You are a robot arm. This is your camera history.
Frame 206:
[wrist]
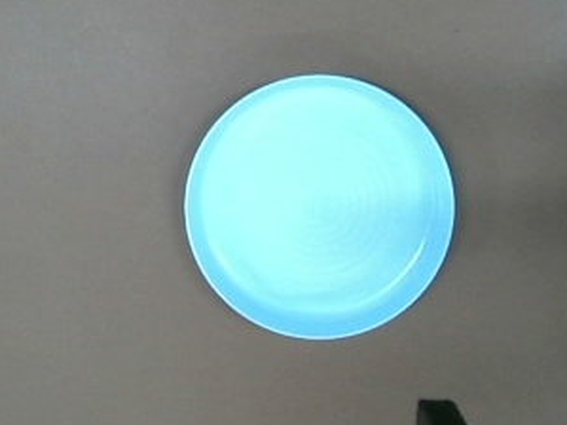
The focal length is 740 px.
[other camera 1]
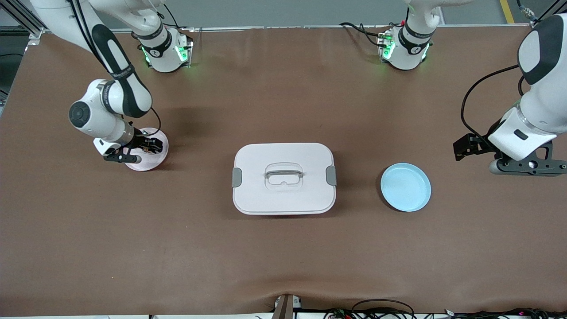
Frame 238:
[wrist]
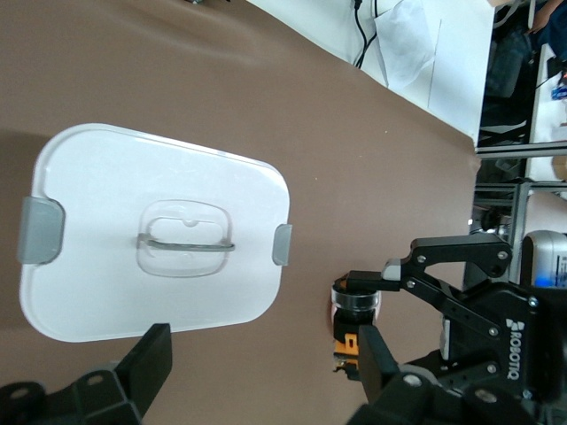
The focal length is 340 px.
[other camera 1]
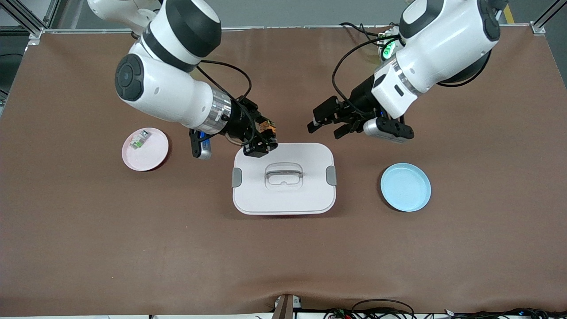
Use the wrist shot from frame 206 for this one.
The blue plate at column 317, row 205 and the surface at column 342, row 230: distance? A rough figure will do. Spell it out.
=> one inch
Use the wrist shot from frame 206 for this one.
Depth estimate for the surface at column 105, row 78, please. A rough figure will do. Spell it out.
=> twenty inches
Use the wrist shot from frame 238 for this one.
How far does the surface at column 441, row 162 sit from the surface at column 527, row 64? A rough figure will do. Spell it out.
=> forty-eight inches
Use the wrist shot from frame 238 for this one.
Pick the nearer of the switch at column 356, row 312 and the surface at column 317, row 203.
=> the switch at column 356, row 312
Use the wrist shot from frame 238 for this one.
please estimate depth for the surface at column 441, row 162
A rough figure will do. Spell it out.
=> forty-three inches
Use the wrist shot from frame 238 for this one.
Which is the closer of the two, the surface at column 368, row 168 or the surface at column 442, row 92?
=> the surface at column 368, row 168
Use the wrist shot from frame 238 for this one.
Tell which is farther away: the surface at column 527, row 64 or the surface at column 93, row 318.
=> the surface at column 527, row 64
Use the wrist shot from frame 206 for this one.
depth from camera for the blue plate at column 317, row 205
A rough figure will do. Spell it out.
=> twenty inches
